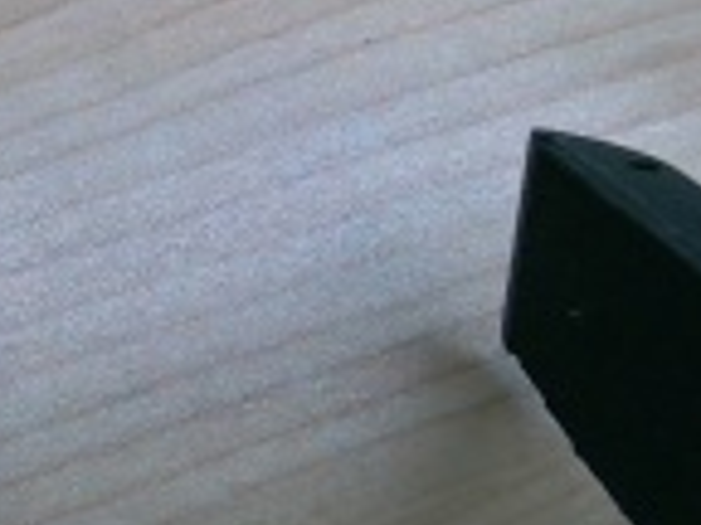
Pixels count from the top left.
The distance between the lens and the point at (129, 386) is 0.108 metres.
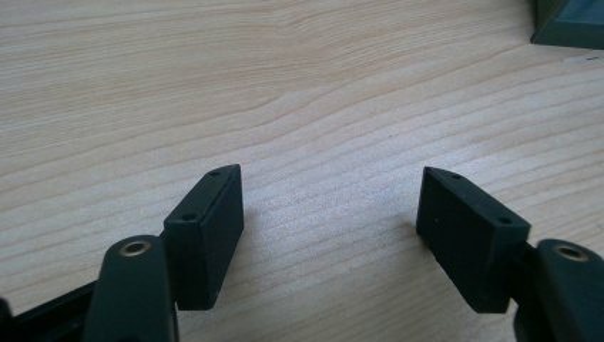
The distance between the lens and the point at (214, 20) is 0.166 metres.
